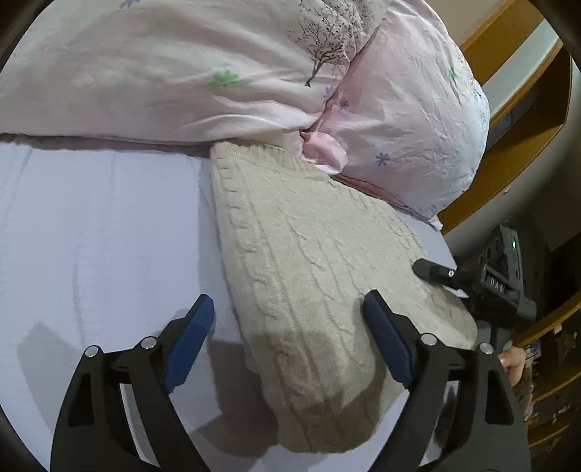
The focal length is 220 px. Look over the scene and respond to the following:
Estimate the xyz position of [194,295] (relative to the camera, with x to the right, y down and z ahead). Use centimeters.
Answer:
(-5.8, 3.6, 12.8)

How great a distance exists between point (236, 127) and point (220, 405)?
217 millimetres

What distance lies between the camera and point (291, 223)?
0.513ft

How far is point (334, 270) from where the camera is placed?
0.457ft

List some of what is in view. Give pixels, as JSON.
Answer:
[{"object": "cream cable-knit sweater", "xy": [309, 261]}, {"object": "white bed sheet", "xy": [90, 236]}]

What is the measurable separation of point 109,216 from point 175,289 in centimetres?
7.2

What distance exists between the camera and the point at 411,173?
1.079 feet

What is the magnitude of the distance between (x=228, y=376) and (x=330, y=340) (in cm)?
6.5

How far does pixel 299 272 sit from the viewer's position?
126mm

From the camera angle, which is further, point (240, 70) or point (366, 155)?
point (366, 155)

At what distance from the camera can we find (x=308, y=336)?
0.323 feet

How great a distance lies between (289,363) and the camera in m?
0.091

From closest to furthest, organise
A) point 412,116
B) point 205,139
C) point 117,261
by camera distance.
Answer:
point 117,261 → point 205,139 → point 412,116

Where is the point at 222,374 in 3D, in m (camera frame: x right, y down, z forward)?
(-0.038, 0.080, 0.110)

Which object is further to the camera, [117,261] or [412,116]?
[412,116]

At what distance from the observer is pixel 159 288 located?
0.118m

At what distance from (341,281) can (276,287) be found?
4.4cm

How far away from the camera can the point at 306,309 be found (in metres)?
0.109
